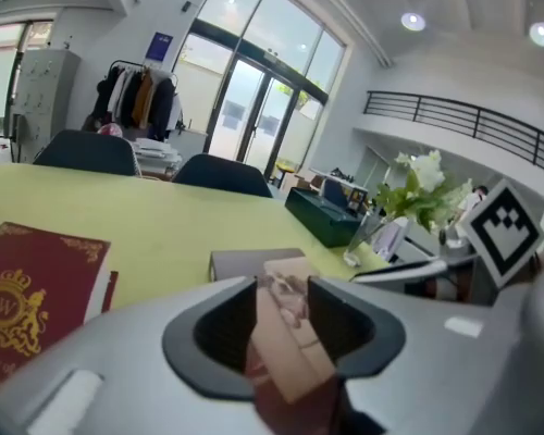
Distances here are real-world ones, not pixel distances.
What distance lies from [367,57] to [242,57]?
12.428 ft

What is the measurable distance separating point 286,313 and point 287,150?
13.419ft

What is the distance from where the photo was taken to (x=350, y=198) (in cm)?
334.3

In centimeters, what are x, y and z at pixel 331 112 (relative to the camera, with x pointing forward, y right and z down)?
(346.7, 150.4, -264.1)

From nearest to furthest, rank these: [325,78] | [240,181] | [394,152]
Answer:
[240,181] → [325,78] → [394,152]

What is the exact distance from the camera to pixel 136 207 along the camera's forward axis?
0.938 ft

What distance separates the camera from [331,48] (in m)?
2.75

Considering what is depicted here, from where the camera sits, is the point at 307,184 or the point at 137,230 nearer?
the point at 137,230

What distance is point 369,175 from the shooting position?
574.8 centimetres

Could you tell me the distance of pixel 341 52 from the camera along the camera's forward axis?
2881 millimetres

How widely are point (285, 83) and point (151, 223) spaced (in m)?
3.96

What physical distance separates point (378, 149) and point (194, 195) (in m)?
6.88

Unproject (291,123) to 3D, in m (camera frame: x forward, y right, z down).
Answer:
(3.486, 0.447, -2.245)

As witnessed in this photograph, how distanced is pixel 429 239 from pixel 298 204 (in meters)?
0.81

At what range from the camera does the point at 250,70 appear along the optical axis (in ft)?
8.04

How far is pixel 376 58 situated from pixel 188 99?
5398 mm

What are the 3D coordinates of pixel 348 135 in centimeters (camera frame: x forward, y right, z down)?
(413.1, 226.4, -238.5)

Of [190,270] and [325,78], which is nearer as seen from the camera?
[190,270]

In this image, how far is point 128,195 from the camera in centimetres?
30.5

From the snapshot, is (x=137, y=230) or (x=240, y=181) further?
(x=240, y=181)

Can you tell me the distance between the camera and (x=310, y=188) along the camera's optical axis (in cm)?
332.5

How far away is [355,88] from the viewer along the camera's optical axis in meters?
3.37

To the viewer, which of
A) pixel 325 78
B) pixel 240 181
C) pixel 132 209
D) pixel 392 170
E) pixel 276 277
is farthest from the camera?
pixel 392 170
